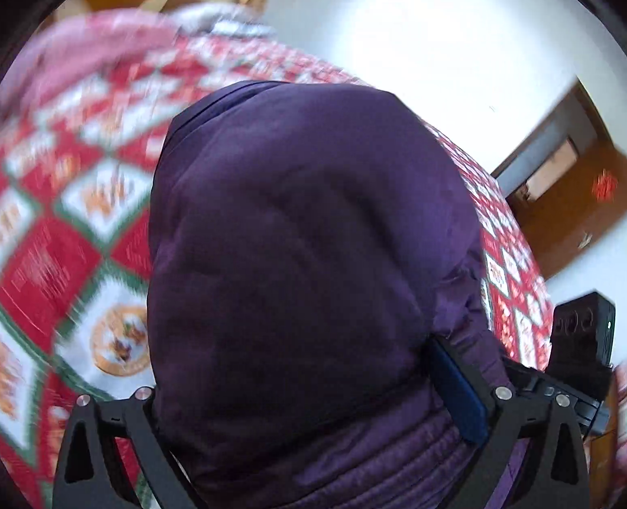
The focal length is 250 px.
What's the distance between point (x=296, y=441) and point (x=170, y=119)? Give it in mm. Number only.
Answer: 376
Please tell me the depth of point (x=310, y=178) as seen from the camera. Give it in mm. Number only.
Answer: 84
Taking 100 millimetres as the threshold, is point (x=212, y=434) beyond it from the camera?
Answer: No
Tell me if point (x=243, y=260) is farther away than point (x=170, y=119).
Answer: No
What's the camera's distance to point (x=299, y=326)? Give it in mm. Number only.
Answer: 76
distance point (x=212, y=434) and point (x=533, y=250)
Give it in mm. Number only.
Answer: 2832
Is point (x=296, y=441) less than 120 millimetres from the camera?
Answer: Yes
